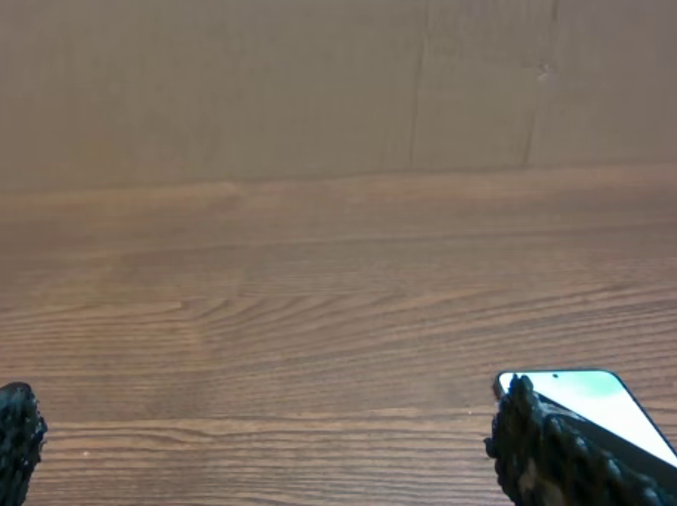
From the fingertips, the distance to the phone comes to 279 mm.
